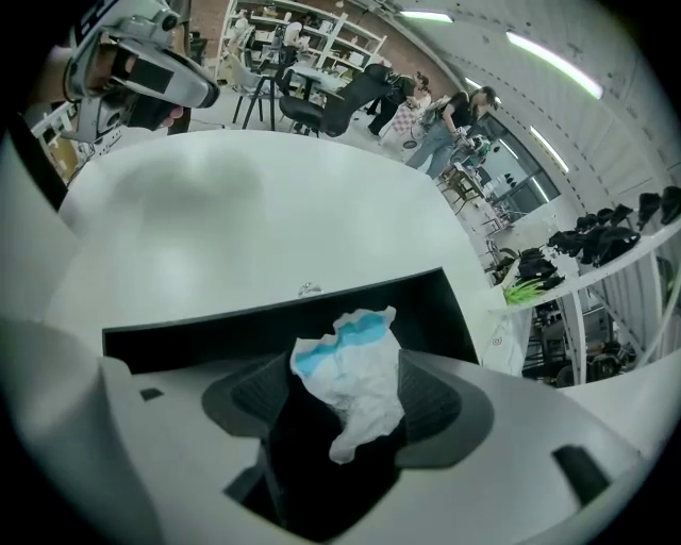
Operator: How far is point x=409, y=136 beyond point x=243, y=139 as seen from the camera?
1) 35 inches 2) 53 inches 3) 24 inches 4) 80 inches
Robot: 4) 80 inches
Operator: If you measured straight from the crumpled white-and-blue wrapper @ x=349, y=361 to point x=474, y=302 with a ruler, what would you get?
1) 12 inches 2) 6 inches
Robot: 1) 12 inches
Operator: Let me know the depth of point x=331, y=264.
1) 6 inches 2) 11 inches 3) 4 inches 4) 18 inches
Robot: 1) 6 inches
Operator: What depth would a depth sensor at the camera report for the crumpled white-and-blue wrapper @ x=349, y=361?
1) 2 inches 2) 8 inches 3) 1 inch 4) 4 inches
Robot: 4) 4 inches
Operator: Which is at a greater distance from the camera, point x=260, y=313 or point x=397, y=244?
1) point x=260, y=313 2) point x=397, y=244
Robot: 2) point x=397, y=244
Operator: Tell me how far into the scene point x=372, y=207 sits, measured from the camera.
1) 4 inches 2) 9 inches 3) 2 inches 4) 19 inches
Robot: 2) 9 inches
